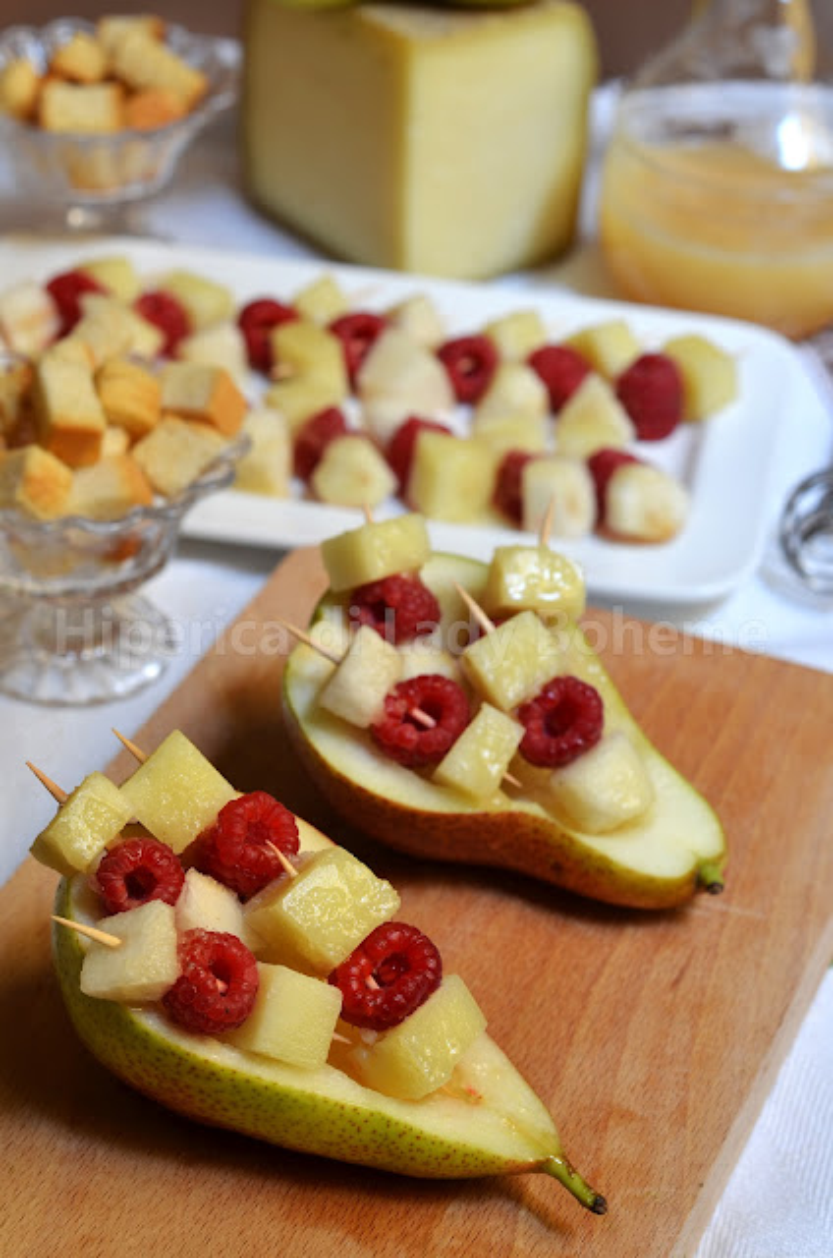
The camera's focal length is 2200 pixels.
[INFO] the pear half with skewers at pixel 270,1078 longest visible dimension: 4 inches.
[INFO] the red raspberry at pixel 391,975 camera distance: 15 inches.
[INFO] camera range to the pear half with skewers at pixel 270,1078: 14 inches.
